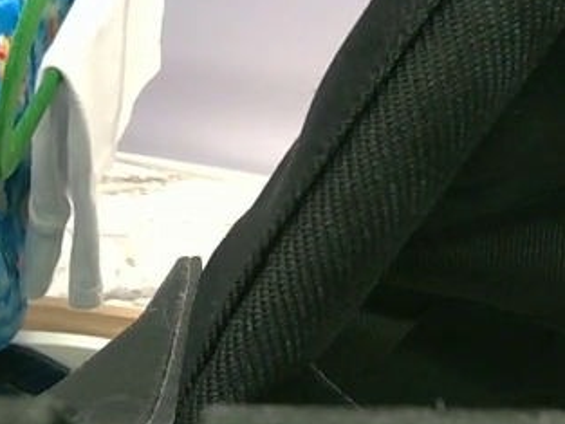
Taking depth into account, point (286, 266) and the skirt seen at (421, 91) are 2.5 centimetres apart.
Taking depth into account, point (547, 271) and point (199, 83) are 71.8 centimetres apart.
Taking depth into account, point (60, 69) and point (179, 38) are 49.5 centimetres apart.
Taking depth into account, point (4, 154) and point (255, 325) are 19.3 centimetres apart.
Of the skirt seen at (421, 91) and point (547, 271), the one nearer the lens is the skirt seen at (421, 91).
